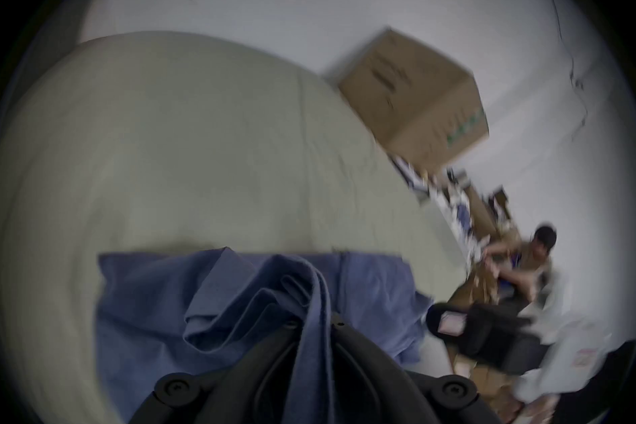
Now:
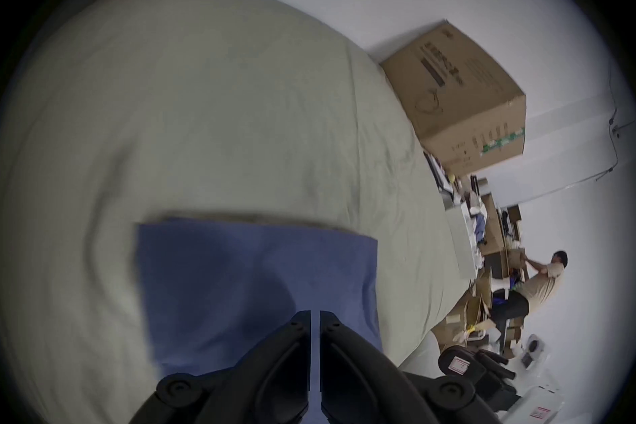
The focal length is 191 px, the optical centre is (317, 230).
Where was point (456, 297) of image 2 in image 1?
[451, 288]
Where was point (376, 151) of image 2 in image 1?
[327, 161]
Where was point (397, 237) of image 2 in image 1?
[360, 234]
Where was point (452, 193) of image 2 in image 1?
[427, 190]
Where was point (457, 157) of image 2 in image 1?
[424, 153]
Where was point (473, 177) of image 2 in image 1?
[449, 171]
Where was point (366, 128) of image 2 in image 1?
[316, 142]
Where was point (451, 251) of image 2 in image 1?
[435, 243]
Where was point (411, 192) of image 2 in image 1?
[373, 193]
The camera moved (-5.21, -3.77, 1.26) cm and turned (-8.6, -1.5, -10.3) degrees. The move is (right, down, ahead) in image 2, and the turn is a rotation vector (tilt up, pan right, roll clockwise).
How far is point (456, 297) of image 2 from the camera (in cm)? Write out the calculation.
In image 1: (451, 288)
Lens distortion: too large to triangulate
Depth by eye ≈ 50.1 cm
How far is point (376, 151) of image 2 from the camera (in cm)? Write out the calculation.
In image 1: (327, 161)
Lens distortion: too large to triangulate
Depth by eye ≈ 33.5 cm
